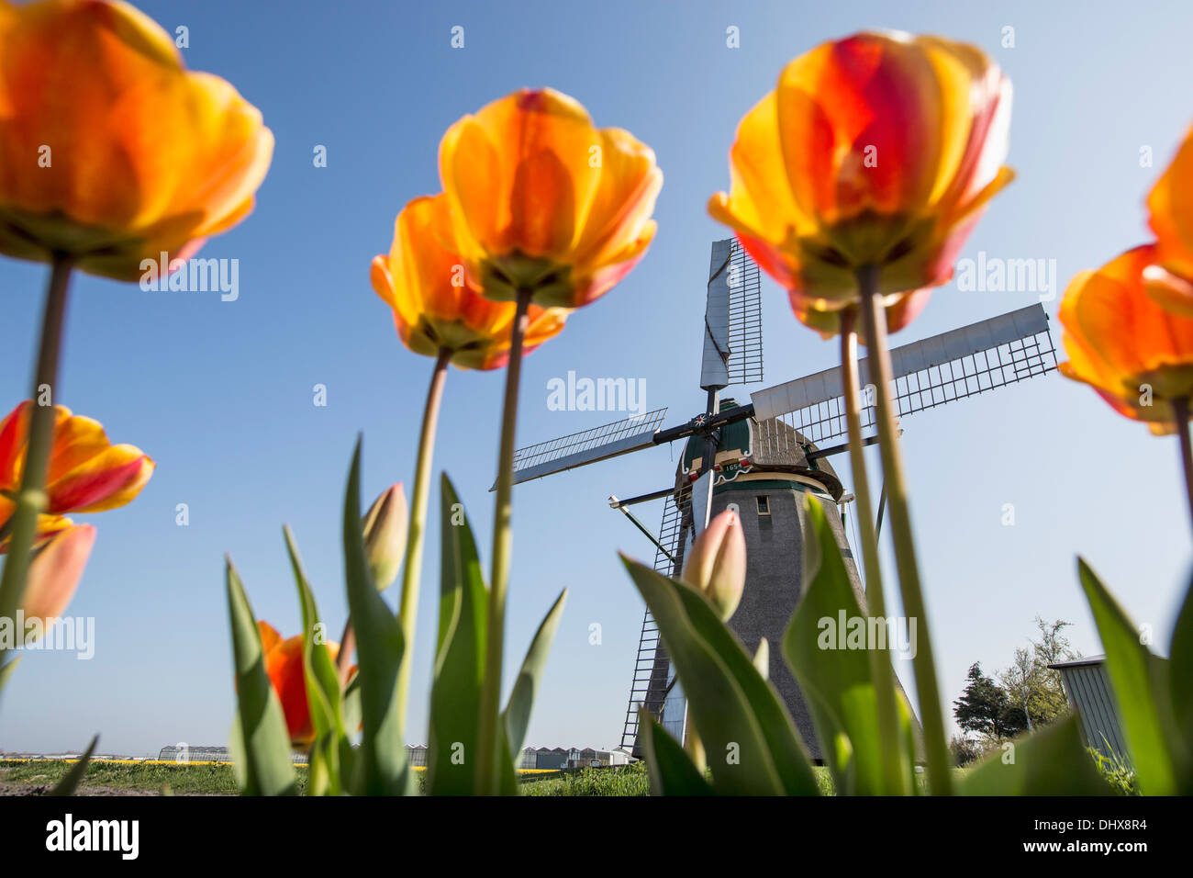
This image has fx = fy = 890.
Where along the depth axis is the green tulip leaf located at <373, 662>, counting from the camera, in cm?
31.2 cm
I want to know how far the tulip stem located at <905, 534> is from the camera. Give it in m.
0.274 m
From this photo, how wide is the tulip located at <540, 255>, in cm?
7.1 cm
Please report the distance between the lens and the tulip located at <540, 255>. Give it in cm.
35.1 cm
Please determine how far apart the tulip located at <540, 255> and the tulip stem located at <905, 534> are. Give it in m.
0.174 m
